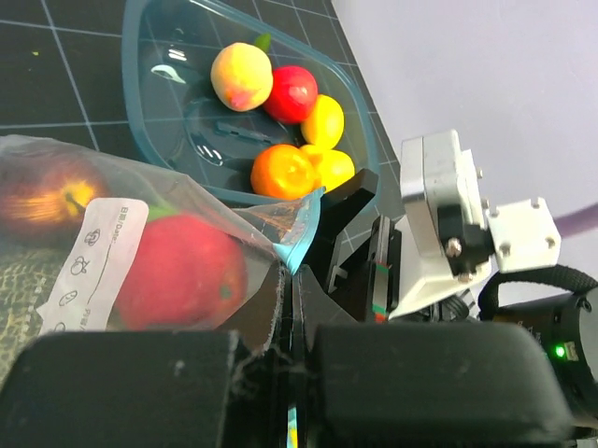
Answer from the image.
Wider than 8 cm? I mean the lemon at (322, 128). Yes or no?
No
